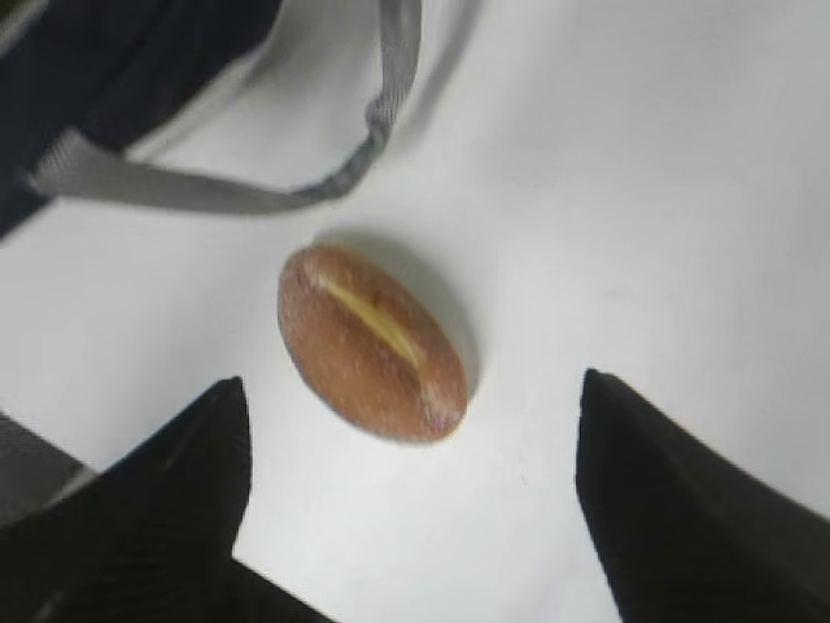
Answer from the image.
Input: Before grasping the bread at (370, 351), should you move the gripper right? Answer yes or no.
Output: No
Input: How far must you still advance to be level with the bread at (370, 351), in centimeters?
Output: About 14 centimeters.
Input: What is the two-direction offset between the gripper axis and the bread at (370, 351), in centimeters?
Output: Left: 2 centimeters, down: 6 centimeters.
